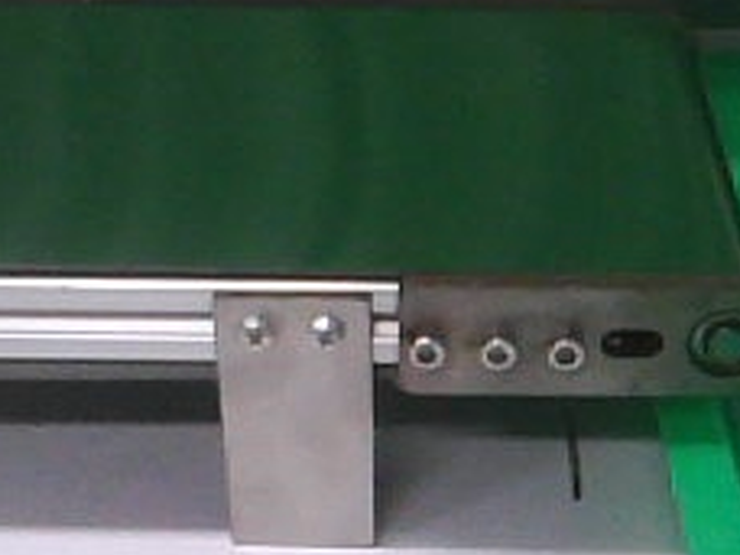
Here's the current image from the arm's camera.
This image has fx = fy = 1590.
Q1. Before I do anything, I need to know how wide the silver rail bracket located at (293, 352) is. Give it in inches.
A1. 1.3 inches

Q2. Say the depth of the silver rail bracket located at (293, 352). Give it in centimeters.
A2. 33.6 centimeters

